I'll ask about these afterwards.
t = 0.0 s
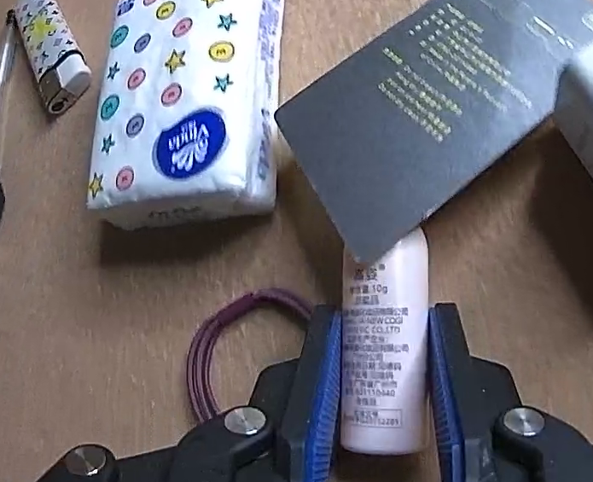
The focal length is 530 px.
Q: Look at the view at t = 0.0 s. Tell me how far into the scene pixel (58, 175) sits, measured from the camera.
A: roughly 18.8 cm
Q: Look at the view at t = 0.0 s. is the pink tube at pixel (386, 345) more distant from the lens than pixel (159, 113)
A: no
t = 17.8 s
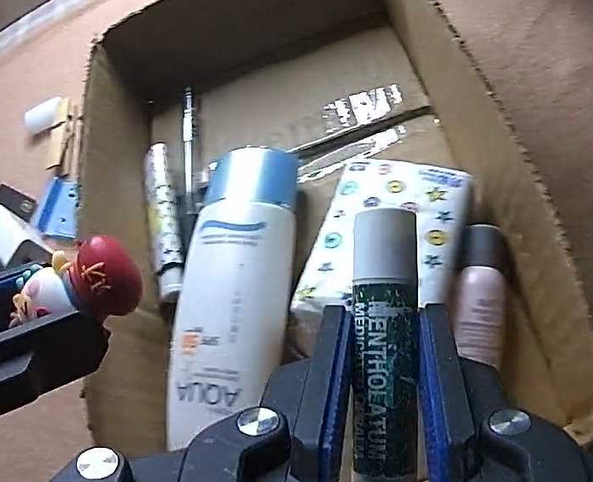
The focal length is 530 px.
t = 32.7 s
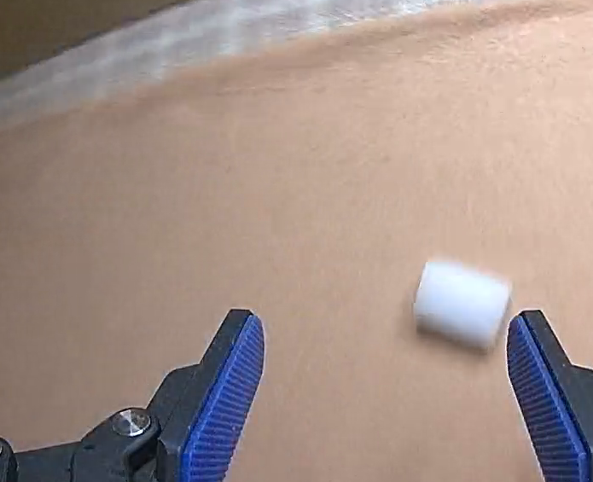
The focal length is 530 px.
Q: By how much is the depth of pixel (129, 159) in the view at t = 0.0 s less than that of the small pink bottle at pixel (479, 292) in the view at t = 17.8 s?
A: 4.4 cm
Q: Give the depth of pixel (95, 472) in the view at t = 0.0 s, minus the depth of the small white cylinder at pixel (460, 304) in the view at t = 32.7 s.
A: -9.7 cm
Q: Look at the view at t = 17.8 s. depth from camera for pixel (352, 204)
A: roughly 20.4 cm
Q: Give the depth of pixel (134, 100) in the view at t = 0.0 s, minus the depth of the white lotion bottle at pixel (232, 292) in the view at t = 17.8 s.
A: -6.7 cm
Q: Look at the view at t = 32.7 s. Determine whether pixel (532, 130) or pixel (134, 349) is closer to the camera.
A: pixel (532, 130)
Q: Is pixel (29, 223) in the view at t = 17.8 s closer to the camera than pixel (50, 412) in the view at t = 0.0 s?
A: no
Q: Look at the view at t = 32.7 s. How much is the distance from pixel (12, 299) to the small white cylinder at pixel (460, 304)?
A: roughly 25.7 cm
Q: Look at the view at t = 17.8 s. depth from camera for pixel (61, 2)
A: roughly 42.9 cm
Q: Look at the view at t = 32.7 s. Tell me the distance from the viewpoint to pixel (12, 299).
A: roughly 28.7 cm
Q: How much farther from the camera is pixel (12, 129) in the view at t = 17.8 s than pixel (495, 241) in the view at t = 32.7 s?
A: 18.8 cm
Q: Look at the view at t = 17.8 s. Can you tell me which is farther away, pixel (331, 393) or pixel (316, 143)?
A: pixel (316, 143)
